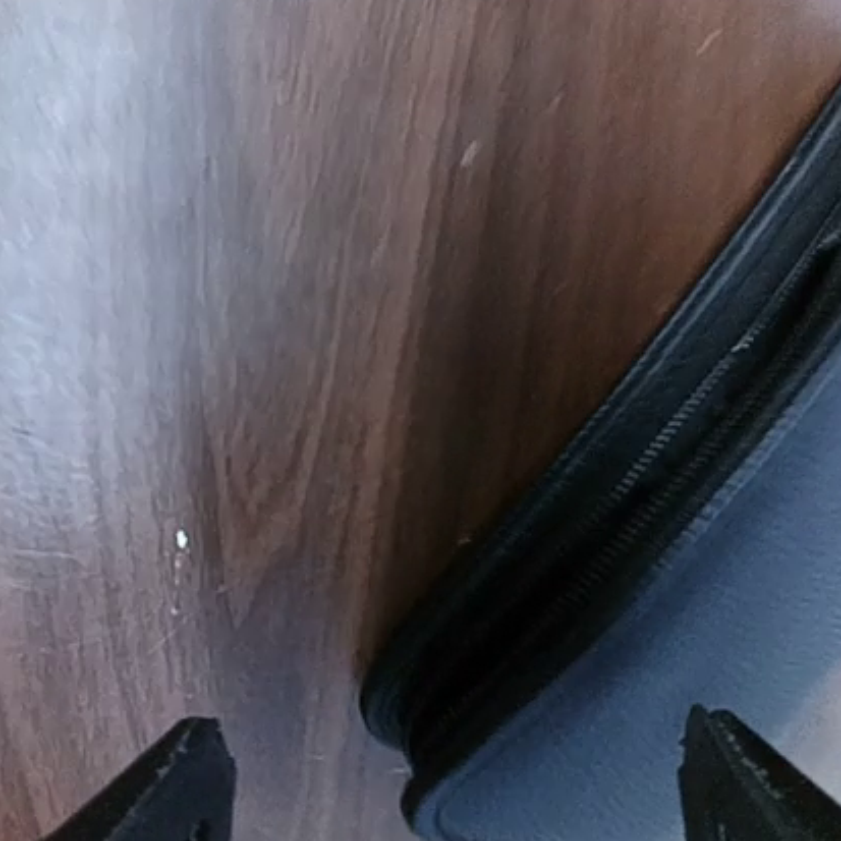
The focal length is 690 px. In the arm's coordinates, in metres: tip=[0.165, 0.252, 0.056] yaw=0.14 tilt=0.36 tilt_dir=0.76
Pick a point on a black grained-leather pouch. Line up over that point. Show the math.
Black grained-leather pouch: at (713, 540)
Going straight down, the gripper lands at: (387, 611)
Gap right in the image ≈ 0.061 m
Gap up in the image ≈ 0.016 m
Image right, in the arm's axes = (cos(yaw), sin(yaw)) = (cos(0.14), sin(0.14)) = (0.990, 0.140)
Image up, in the arm's axes = (-sin(yaw), cos(yaw)) = (-0.140, 0.990)
Move = gap right × image right + gap up × image up = 0.061 × (0.990, 0.140) + 0.016 × (-0.140, 0.990) = (0.058, 0.024) m
New position = tip + move = (0.165, 0.252) + (0.058, 0.024) = (0.223, 0.276) m
Distance to move = √(0.058² + 0.024²) = 0.063 m
Lined up to begin with (within 0.02 m)? 0.063 ≥ 0.02, so no
